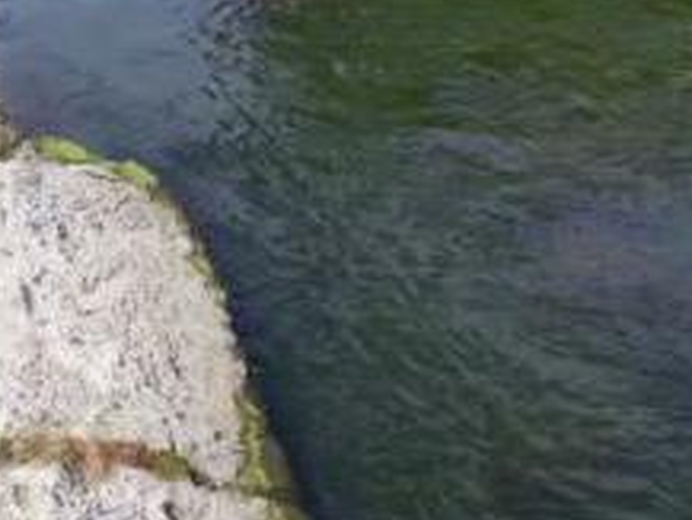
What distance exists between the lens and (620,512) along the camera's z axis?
27.3ft

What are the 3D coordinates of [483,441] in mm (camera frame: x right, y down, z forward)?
(788, 1073, 8734)

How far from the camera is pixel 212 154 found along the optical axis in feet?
38.6

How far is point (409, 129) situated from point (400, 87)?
834 mm

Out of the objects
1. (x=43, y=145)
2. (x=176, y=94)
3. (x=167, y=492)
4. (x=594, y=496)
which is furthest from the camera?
(x=176, y=94)

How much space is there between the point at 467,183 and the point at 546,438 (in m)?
3.11

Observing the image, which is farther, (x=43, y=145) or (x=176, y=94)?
(x=176, y=94)

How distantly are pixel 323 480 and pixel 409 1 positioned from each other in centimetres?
759

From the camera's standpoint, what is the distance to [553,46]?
1389 cm

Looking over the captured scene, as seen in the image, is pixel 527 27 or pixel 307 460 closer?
pixel 307 460

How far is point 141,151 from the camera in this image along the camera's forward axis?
1172 cm

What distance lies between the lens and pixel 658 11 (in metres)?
14.8

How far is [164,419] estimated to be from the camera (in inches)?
300

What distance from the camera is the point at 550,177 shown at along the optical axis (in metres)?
11.6

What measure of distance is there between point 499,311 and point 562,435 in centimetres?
129

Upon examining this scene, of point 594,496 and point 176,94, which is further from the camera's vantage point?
point 176,94

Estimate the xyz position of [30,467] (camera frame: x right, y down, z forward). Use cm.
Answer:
(-158, 104, 703)

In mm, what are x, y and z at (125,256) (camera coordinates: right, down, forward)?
(-1395, -19, 8925)

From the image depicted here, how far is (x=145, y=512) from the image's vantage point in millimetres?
6955

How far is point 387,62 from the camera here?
1343 centimetres

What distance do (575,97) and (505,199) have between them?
6.87ft

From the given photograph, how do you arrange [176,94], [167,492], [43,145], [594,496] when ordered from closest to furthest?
[167,492] → [594,496] → [43,145] → [176,94]

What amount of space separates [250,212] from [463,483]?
3350 millimetres
